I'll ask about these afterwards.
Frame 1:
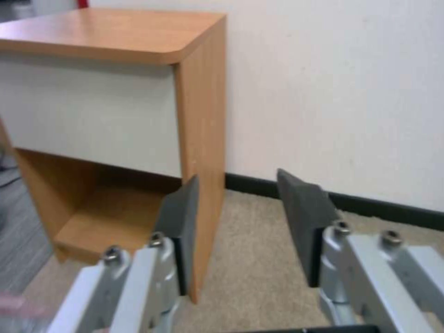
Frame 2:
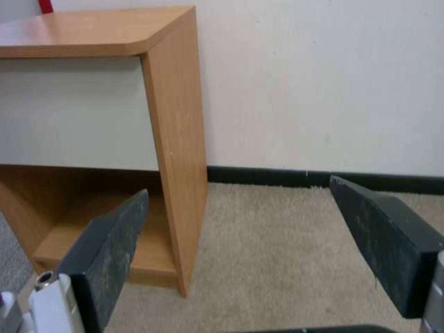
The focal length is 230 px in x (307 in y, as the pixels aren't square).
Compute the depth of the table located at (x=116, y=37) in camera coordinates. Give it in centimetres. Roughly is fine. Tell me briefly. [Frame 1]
Maybe 37 centimetres.
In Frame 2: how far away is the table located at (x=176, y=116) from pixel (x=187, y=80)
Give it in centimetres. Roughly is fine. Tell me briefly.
10 centimetres or so.
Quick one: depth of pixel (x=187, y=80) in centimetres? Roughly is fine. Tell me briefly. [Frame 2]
Somewhere near 53 centimetres.
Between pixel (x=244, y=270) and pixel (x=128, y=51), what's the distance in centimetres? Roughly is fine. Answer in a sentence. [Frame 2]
My estimate is 49 centimetres.
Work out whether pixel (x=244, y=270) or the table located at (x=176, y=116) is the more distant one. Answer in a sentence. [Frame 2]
I'd go with pixel (x=244, y=270).
